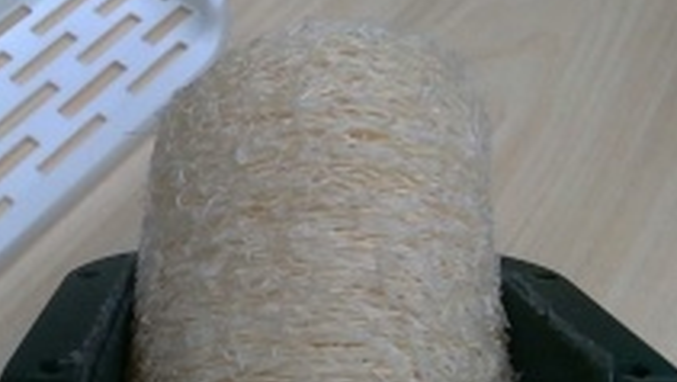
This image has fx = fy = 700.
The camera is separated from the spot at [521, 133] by 0.19 metres.
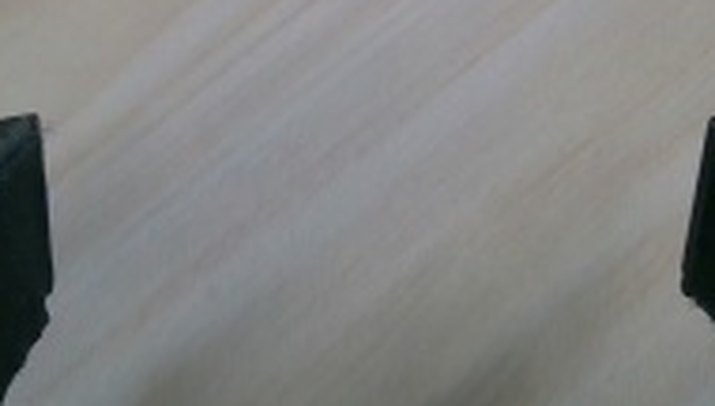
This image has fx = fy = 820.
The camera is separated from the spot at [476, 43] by 0.16 metres.
